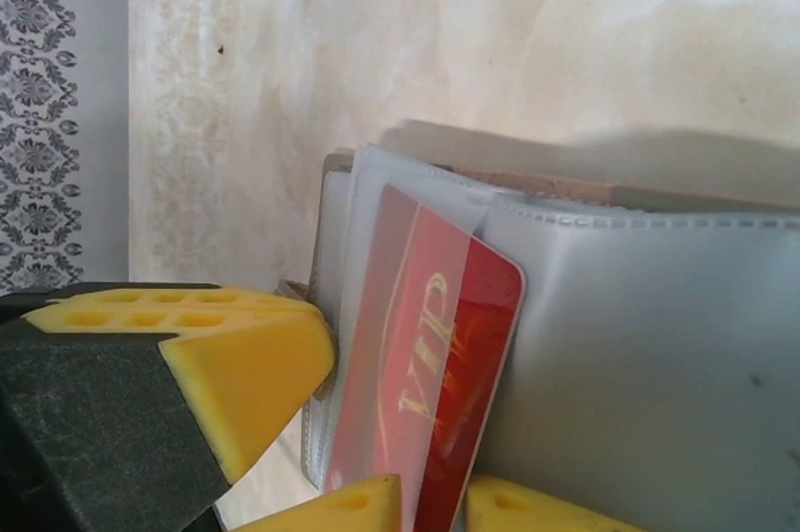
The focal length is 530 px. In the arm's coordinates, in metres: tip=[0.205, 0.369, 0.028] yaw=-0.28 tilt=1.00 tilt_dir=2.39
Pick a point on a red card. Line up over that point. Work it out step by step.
Red card: at (444, 294)
Where the gripper would land: (436, 499)
Error right in the picture ≈ 0.001 m
Error up in the picture ≈ 0.037 m
Picture right, in the arm's axes = (cos(yaw), sin(yaw)) = (cos(-0.28), sin(-0.28)) = (0.961, -0.276)
Picture up, in the arm's axes = (-sin(yaw), cos(yaw)) = (0.276, 0.961)
Move = error right × picture right + error up × picture up = 0.001 × (0.961, -0.276) + 0.037 × (0.276, 0.961) = (0.011, 0.035) m
New position = tip + move = (0.205, 0.369) + (0.011, 0.035) = (0.216, 0.404) m
Length of the move = √(0.011² + 0.035²) = 0.037 m
Lined up to begin with (within 0.02 m)? 0.037 ≥ 0.02, so no
